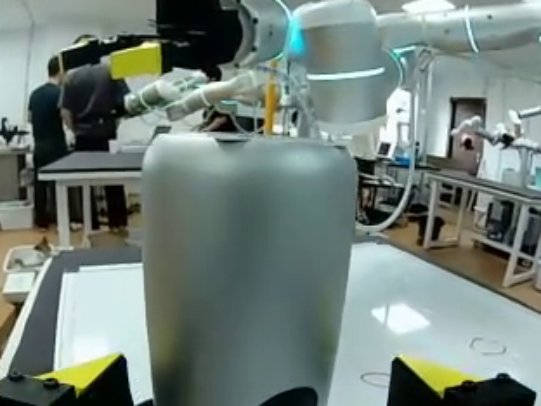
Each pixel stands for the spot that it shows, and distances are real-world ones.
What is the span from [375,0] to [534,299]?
3496 mm

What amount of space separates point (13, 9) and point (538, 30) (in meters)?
5.01

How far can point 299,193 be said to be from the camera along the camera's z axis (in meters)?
0.07

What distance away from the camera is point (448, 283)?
1.731 ft

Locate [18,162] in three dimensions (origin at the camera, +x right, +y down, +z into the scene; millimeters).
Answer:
(-2579, -471, 3111)

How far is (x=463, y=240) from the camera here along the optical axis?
3765mm

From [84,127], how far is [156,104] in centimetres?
126.4

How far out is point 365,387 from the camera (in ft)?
0.90

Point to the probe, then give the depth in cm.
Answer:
(241, 314), 6.8 cm

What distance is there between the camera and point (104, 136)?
2499 millimetres

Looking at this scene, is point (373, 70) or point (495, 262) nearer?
point (373, 70)

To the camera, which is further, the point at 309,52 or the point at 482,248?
the point at 482,248

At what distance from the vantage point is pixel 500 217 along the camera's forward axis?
333.1 cm

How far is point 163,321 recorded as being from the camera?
72 mm

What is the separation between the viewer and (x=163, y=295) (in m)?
0.07

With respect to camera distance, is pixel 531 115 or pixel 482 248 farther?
pixel 482 248

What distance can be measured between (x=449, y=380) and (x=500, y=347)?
1.144ft

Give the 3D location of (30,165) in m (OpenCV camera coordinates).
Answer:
(-2.568, -0.450, 3.323)
